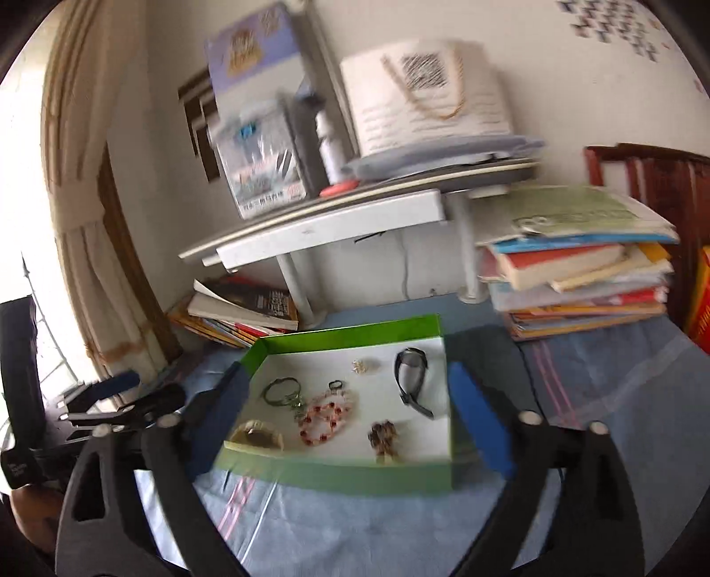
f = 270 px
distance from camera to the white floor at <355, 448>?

around 26.1 centimeters

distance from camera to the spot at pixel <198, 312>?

around 45.0 centimeters

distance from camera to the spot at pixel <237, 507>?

around 20.6 centimeters

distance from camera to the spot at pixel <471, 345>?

around 34.8 centimeters

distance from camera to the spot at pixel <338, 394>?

around 34.9 centimeters

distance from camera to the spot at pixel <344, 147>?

around 37.2 centimeters

